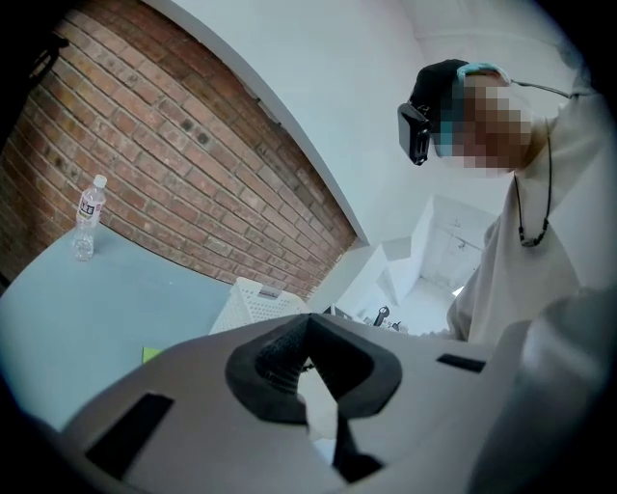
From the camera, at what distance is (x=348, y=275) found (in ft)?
3.365

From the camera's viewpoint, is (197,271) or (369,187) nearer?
(197,271)

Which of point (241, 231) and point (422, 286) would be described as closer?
point (241, 231)

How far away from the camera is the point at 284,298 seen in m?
0.458

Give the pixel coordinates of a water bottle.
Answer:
(89, 217)

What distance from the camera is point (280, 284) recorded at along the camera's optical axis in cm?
84.9

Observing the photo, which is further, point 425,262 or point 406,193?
point 425,262

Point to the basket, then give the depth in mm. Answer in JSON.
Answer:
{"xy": [255, 299], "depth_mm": 384}

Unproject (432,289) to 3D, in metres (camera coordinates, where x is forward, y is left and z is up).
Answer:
(4.009, -4.255, -1.565)

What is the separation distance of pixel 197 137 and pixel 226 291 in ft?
1.986

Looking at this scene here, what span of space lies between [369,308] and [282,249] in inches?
100.56

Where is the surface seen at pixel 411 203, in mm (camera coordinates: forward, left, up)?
(950, -776, 315)

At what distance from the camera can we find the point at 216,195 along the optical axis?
0.464 metres

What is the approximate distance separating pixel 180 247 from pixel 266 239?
365 mm

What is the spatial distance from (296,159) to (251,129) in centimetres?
22.3

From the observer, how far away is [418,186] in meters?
0.965

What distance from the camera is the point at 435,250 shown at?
2974 millimetres

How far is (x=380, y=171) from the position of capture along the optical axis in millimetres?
738

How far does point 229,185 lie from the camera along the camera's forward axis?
1.565 feet
